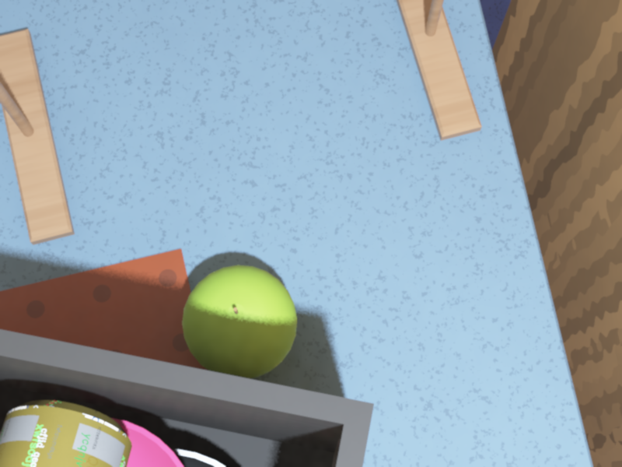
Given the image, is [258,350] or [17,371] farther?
[258,350]

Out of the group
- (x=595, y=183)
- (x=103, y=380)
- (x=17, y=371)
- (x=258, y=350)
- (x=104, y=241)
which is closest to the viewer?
(x=103, y=380)

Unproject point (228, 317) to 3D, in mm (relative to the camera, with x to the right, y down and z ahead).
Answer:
(-52, 53, 682)

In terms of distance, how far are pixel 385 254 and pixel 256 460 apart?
16.8 centimetres

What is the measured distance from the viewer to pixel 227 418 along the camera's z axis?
62.2cm

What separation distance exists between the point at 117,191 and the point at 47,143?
6.0cm

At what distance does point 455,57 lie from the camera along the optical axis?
0.791 meters

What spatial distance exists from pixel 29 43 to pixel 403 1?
0.907ft

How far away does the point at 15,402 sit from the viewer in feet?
2.408

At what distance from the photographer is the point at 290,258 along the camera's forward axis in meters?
0.765

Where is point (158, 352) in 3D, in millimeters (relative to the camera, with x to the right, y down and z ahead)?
(-105, 82, 746)

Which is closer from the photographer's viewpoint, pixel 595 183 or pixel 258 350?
pixel 258 350

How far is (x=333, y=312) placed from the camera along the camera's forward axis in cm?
75.5

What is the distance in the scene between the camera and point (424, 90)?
0.797 metres

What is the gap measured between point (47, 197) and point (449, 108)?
11.53 inches

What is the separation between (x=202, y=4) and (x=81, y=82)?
10.8cm

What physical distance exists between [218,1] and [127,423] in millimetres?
341

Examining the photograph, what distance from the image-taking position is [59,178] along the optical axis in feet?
2.522

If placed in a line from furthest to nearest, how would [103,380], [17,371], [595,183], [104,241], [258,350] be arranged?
1. [595,183]
2. [104,241]
3. [258,350]
4. [17,371]
5. [103,380]

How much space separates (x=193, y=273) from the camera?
0.762m

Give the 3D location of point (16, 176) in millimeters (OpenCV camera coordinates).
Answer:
(-209, -41, 770)

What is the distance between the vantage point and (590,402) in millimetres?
1058
